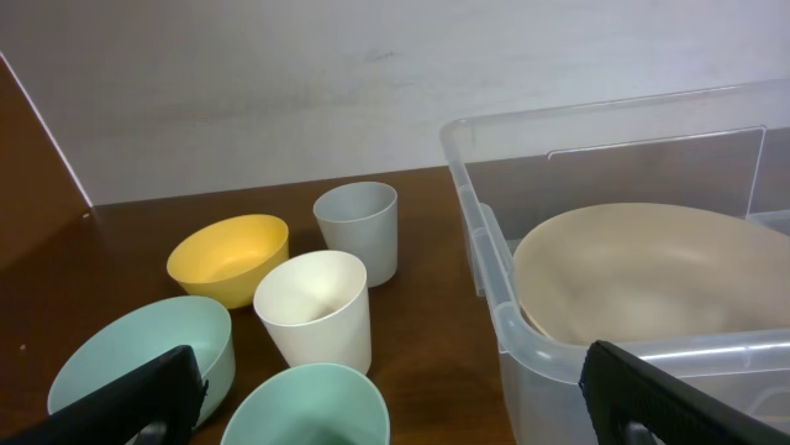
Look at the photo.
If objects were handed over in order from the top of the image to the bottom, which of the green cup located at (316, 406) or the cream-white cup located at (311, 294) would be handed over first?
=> the cream-white cup
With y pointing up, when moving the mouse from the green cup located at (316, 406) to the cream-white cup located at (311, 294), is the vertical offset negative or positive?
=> positive
